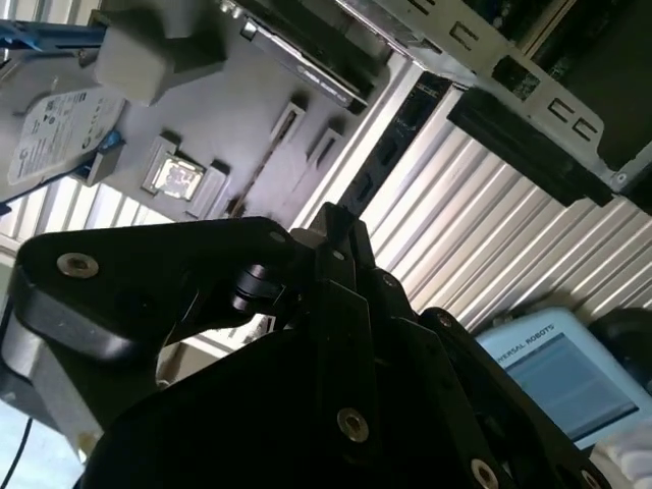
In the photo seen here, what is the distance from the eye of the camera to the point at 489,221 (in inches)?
14.97

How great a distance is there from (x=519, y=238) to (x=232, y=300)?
355 millimetres

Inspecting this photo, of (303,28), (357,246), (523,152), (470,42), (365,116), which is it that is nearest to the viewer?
(357,246)

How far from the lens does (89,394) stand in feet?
0.201

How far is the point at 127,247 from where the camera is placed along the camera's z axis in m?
0.082

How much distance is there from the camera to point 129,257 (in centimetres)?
8.0

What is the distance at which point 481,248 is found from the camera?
39.5 centimetres

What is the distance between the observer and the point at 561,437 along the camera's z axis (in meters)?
0.087

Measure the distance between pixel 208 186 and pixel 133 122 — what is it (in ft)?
0.260

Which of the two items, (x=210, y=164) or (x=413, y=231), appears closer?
(x=210, y=164)

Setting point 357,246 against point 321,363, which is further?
point 357,246

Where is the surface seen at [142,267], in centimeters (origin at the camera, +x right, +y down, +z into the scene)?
(-3.6, 0.5, 7.9)

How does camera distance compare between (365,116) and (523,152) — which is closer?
(523,152)

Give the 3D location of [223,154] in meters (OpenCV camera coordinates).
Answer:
(-0.087, -0.077, 0.346)

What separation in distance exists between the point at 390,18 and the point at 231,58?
0.163 metres

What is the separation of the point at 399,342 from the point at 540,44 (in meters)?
0.290

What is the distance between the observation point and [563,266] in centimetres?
40.3

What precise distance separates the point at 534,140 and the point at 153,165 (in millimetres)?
290

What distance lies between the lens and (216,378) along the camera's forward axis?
0.070m

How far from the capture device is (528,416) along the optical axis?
8.8 cm

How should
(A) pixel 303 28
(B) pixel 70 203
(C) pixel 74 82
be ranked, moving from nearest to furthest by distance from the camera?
(C) pixel 74 82 → (A) pixel 303 28 → (B) pixel 70 203

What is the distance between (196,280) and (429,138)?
0.297m

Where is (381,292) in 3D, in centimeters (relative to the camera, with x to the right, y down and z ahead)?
(1.6, 1.4, 11.2)
